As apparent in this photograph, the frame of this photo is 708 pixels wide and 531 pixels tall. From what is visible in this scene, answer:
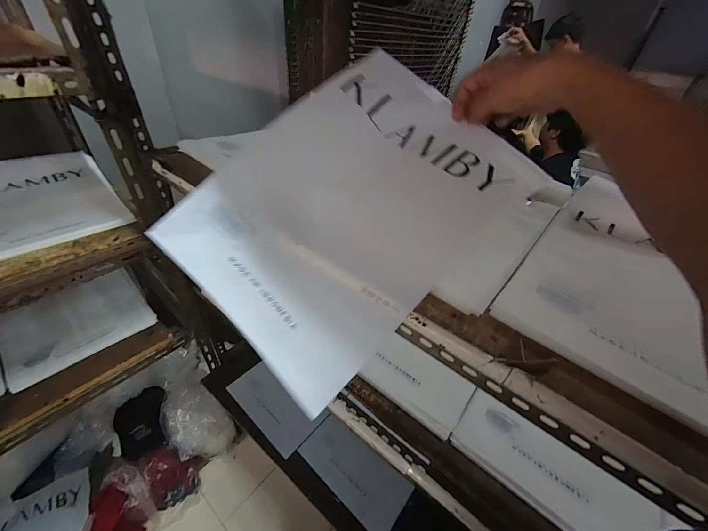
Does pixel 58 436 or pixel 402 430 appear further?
pixel 58 436

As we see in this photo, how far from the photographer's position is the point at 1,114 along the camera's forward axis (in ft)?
3.115

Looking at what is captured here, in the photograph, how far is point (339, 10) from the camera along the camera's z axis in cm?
111.2

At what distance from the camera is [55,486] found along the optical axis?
111.3 centimetres

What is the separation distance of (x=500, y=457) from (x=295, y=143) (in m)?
0.633

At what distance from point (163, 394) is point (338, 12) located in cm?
164.5

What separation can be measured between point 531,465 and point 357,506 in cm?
47.1

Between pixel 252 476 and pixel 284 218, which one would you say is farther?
pixel 252 476

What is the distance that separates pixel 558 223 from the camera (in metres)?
0.484

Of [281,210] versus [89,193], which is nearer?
[281,210]

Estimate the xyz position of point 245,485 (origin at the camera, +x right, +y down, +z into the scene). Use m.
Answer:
(-0.422, 0.860, 1.176)

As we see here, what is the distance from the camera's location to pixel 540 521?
467 millimetres

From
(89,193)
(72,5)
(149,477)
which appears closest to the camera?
(72,5)

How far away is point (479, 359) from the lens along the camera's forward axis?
0.282 m

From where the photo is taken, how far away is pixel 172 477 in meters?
1.134

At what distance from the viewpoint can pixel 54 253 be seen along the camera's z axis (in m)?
0.614

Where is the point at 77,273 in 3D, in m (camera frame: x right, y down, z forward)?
(-0.564, 0.016, 0.614)

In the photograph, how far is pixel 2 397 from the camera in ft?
2.244

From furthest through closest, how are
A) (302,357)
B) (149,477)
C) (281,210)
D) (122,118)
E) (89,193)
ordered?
(149,477) > (89,193) > (122,118) > (281,210) > (302,357)

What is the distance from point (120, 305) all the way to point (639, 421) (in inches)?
44.38

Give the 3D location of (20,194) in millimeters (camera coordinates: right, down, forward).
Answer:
(-869, -186, 785)

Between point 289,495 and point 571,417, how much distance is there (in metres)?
1.265

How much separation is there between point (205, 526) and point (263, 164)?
53.68 inches
